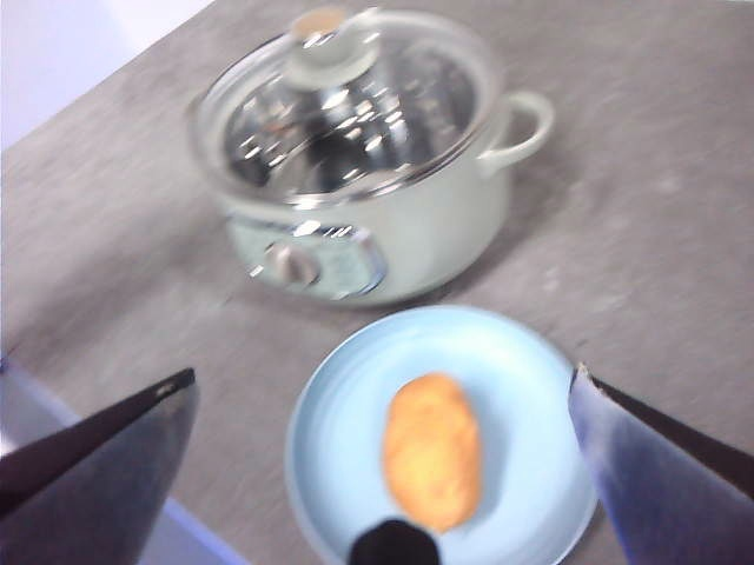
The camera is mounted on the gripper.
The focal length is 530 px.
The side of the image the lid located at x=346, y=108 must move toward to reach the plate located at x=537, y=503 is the right.
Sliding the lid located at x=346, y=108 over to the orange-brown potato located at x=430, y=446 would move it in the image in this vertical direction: down.
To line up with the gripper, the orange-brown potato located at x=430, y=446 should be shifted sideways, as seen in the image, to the left.
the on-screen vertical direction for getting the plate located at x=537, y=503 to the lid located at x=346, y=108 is up
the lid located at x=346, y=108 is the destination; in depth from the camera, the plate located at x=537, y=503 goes farther
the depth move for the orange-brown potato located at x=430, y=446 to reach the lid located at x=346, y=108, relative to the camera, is farther
